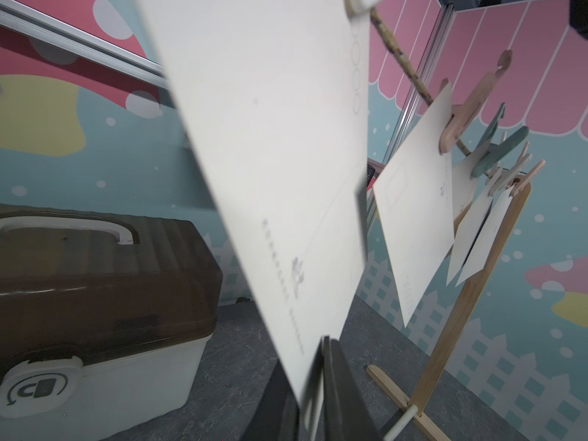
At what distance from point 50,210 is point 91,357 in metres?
0.183

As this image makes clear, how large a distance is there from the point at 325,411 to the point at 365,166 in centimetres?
9.7

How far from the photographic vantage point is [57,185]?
387mm

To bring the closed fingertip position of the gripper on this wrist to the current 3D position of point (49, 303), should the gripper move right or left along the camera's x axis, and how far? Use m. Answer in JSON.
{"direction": "left", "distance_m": 0.211}

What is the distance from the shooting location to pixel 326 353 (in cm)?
8.6

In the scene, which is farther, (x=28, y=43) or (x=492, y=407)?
(x=492, y=407)

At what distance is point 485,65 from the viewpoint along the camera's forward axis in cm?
66.1

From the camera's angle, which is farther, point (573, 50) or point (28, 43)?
point (573, 50)

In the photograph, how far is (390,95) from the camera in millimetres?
757

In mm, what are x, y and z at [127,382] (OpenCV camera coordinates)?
(-183, 167, 289)

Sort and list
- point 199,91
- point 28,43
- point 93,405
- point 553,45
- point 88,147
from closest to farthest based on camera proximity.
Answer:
point 199,91 < point 93,405 < point 28,43 < point 88,147 < point 553,45

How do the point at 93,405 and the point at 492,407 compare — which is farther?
the point at 492,407

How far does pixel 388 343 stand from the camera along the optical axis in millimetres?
691

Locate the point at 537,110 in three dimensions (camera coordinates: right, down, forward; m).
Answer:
(0.615, -0.261, 0.573)

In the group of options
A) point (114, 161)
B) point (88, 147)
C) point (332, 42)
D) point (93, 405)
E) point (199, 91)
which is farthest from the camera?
point (114, 161)

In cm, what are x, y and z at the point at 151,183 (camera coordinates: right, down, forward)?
(-25.7, -6.4, 46.3)

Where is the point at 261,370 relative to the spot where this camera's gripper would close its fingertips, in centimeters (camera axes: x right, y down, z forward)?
(-6.6, 22.0, 38.7)

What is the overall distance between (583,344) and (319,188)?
806mm

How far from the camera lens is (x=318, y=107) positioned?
0.074m

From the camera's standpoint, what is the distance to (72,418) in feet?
0.891

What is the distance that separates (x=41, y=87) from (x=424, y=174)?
1.554 ft

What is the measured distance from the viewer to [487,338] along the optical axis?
63.6 cm

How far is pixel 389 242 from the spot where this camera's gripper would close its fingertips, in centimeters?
6.9

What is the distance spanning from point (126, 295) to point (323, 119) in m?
0.268

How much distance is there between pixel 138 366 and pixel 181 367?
55 millimetres

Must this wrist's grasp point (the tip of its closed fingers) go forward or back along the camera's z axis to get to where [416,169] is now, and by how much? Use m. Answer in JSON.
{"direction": "forward", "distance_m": 0.047}

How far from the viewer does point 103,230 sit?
324 mm
